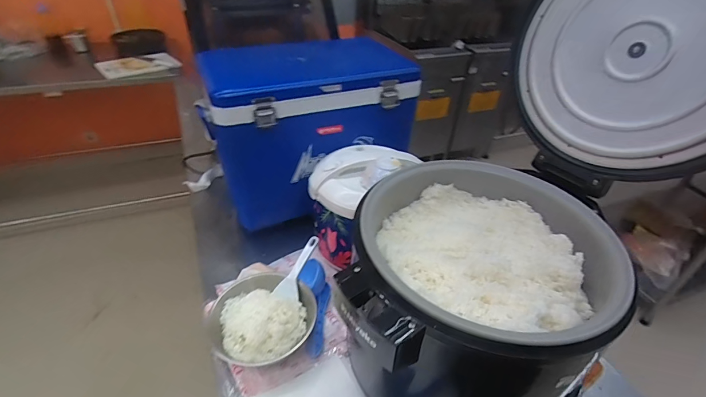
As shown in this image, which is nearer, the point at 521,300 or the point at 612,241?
the point at 521,300

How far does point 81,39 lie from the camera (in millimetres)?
2178

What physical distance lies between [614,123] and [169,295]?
1.926 m

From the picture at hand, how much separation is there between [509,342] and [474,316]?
6.1 cm

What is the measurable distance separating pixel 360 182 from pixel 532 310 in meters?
0.410

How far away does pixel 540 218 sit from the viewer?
61.5cm

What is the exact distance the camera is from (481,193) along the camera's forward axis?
0.664m

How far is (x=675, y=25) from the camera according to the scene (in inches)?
19.29

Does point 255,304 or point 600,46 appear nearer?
point 600,46

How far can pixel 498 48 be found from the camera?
88.48 inches

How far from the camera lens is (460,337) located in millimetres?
394

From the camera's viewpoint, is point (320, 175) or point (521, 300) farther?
point (320, 175)

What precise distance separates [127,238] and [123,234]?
0.050 metres

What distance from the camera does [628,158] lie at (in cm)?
53.8

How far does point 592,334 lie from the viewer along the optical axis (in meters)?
0.388

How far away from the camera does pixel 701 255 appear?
156.6cm

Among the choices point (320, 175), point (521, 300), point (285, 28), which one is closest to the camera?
point (521, 300)

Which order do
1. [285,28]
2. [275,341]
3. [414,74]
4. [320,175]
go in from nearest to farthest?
[275,341], [320,175], [414,74], [285,28]

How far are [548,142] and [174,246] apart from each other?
6.938ft

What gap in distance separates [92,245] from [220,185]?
1.582 m

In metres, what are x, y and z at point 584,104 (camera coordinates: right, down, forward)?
(0.358, -0.145, 0.571)

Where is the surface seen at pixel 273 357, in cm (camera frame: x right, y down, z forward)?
(-14.1, 28.2, 65.1)

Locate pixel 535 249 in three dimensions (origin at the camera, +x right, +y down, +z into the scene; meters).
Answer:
(0.279, 0.078, 0.566)
